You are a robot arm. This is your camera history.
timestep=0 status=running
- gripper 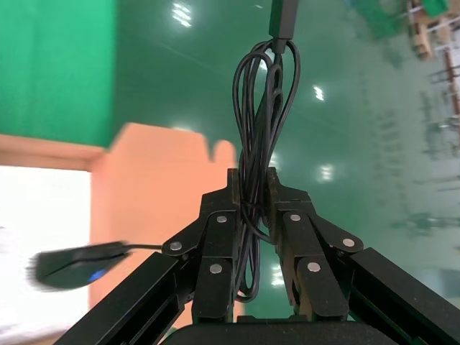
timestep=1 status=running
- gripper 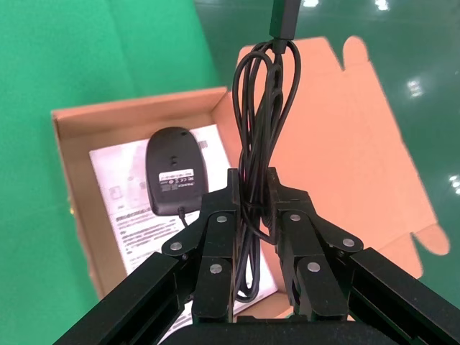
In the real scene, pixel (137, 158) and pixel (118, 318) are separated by 26.0cm, point to point.
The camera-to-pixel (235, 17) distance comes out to 44.6cm.
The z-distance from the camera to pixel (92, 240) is 28.9cm.
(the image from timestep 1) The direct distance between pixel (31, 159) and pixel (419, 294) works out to 31.7cm.
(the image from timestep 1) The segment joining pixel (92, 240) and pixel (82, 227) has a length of 1.6cm.
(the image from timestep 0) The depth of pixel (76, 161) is 42.3cm.
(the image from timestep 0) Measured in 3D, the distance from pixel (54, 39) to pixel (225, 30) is 41.1cm.
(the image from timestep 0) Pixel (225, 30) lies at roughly 74.4cm from the camera.
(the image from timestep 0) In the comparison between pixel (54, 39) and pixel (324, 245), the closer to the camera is pixel (324, 245).
